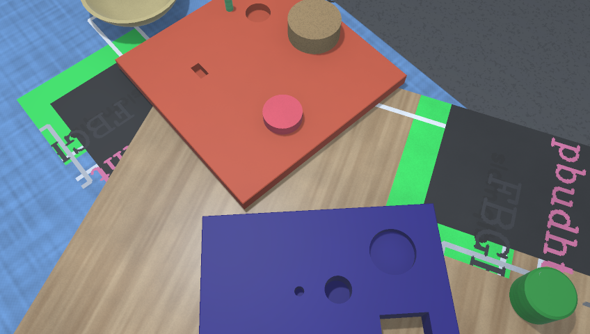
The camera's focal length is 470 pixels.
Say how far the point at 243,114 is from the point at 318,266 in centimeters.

11.6 cm

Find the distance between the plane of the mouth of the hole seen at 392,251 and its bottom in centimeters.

0.5 cm

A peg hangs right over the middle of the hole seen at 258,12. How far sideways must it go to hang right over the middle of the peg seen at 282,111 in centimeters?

9.6 cm

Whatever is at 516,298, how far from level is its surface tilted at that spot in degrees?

90 deg

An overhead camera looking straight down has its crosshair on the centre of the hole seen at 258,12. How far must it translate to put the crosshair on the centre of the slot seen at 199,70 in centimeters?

6.8 cm

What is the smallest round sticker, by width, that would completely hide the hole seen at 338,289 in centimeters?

1.5 cm

